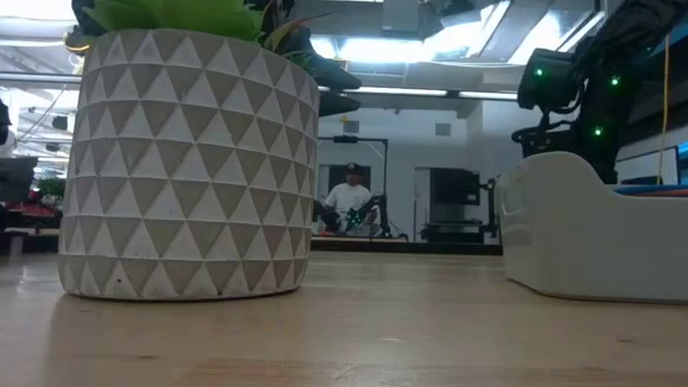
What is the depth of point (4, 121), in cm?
40.2
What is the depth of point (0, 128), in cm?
40.4
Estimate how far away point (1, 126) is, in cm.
40.6
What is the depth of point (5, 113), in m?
0.408
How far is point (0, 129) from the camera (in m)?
0.405
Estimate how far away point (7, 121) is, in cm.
40.7
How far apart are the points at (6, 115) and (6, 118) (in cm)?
0.3
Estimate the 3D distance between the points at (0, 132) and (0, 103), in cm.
2.9
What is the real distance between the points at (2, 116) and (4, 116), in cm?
0.2
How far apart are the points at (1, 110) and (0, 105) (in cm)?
0.6
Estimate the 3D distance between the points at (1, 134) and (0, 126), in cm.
0.9
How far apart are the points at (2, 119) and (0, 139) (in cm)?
2.2
